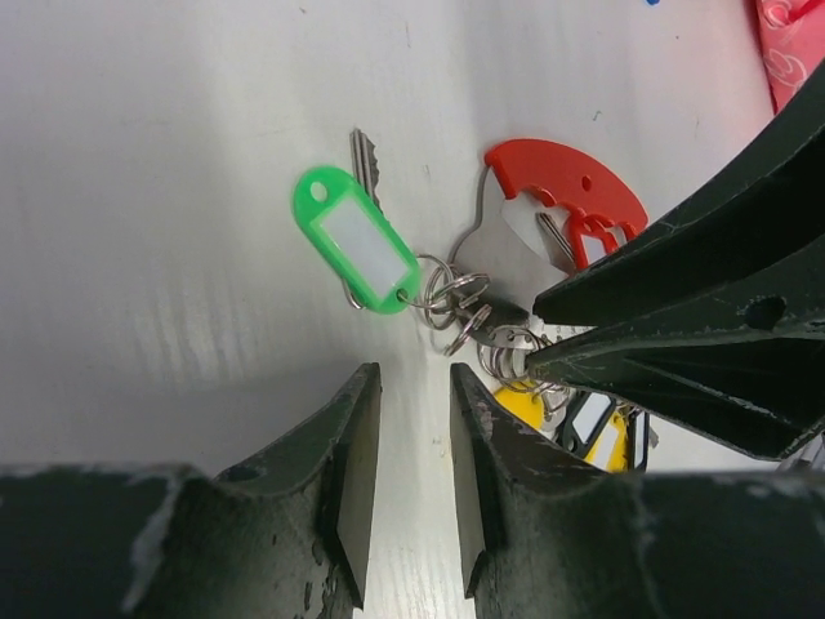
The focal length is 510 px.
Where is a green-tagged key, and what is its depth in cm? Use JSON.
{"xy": [337, 216], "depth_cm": 14.3}
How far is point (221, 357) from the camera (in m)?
0.123
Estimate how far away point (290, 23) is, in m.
0.136
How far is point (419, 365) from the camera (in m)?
0.166
